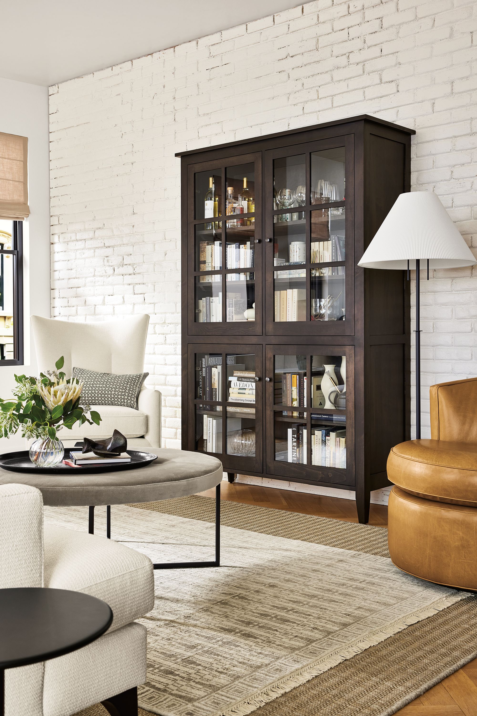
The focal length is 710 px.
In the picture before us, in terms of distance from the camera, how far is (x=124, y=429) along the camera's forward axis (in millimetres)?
4019

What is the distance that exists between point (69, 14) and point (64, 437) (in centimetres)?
269

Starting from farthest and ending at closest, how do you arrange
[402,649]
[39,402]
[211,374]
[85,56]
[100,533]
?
[85,56], [211,374], [100,533], [39,402], [402,649]

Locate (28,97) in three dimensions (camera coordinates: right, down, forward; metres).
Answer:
(-1.73, -2.15, 5.82)

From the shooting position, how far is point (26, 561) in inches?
54.3

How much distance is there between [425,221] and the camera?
3207 millimetres

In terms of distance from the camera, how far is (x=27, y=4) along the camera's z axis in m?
4.36

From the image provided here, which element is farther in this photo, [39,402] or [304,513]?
[304,513]

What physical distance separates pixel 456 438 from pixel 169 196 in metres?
2.95

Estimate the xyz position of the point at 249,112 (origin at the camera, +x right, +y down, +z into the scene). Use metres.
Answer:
(0.07, -1.58, 4.54)

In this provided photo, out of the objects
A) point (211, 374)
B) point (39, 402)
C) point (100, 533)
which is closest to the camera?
point (39, 402)

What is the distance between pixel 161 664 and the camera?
1.95 metres

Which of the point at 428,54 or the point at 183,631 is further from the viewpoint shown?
the point at 428,54

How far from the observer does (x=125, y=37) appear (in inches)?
193

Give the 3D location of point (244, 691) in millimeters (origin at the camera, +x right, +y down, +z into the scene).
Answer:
(15, 842, 1784)

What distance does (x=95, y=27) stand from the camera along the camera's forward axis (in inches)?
186

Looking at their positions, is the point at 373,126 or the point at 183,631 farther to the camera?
the point at 373,126

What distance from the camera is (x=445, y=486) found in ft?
8.05

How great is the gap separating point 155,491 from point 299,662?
70 cm

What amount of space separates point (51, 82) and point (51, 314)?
1915 mm

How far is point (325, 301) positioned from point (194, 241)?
103 centimetres

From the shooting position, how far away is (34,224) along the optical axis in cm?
588

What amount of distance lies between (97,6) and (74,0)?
156 mm
